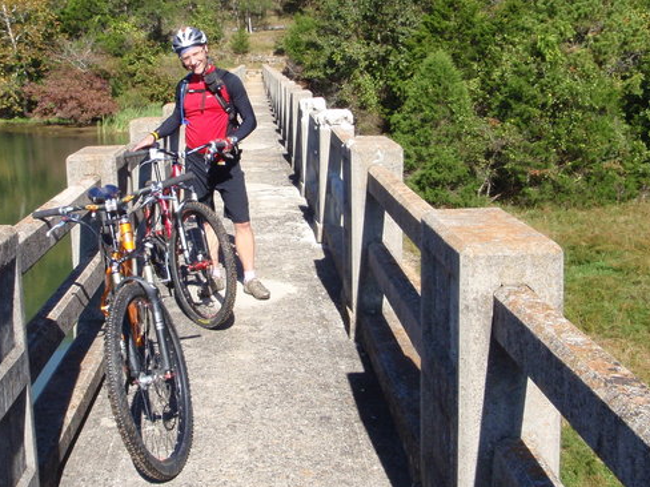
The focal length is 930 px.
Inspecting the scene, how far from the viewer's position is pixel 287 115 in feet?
53.5

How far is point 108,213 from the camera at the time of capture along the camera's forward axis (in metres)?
4.40

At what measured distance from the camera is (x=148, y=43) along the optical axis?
1754 inches

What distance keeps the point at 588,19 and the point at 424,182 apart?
682 centimetres

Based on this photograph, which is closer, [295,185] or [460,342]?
[460,342]

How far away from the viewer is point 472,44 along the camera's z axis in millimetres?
28563

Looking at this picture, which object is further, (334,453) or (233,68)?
(233,68)

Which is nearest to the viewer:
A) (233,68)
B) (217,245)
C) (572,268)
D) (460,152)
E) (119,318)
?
(119,318)

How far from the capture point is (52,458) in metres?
3.87

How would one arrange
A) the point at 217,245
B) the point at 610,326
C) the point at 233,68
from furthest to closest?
the point at 233,68, the point at 610,326, the point at 217,245

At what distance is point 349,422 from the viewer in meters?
4.55

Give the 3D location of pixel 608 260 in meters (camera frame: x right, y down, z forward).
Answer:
(4.24, 0.24, 14.48)

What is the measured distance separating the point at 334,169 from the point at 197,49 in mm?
1960

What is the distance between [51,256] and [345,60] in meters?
17.6

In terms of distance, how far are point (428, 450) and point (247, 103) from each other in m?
3.10

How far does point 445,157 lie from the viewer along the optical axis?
2223 centimetres

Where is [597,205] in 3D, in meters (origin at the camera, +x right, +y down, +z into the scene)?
(6.16, -0.87, 21.76)

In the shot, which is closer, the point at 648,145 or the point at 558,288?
the point at 558,288

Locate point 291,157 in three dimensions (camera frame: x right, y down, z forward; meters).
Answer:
(-0.55, -1.38, 14.97)

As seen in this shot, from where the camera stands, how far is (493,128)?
23075 millimetres

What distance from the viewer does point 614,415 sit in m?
1.89

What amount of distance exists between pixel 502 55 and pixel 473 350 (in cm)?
2263

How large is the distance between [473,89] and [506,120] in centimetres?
229
